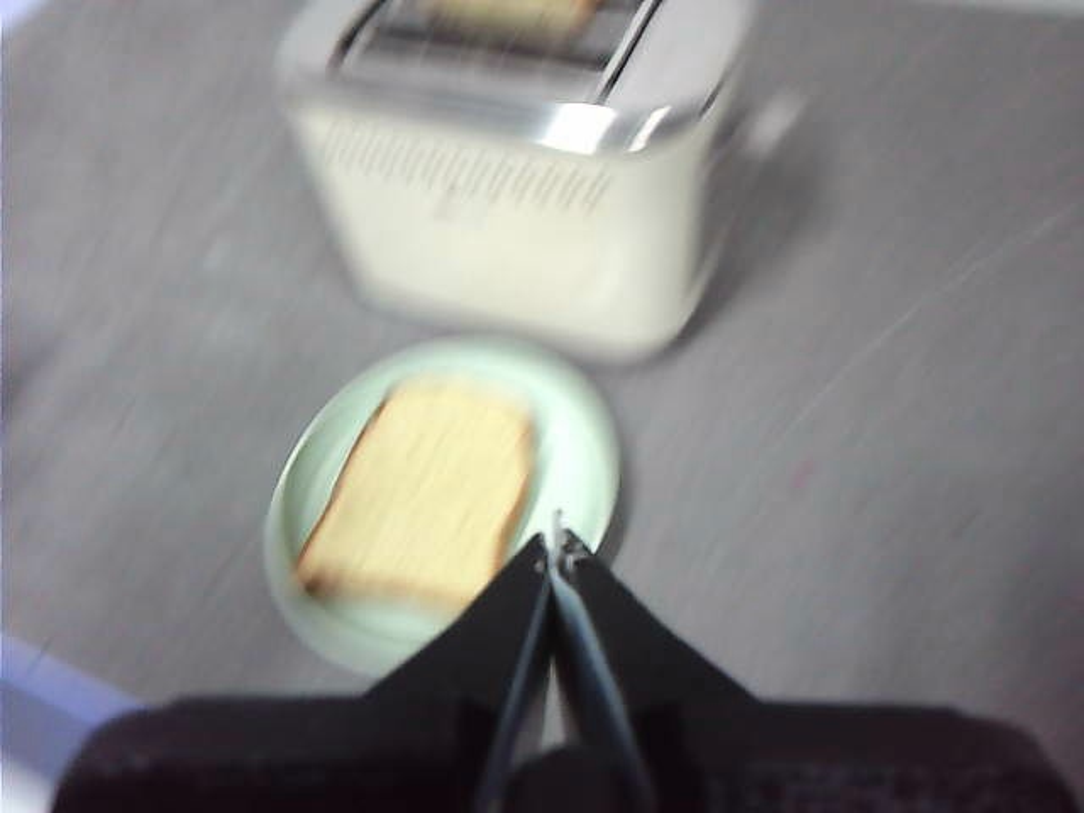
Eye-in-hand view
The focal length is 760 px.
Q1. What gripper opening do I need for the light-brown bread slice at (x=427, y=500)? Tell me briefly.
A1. My estimate is 4.3 inches.

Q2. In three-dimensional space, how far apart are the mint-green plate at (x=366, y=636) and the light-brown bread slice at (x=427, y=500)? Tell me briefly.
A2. They're about 3.2 inches apart.

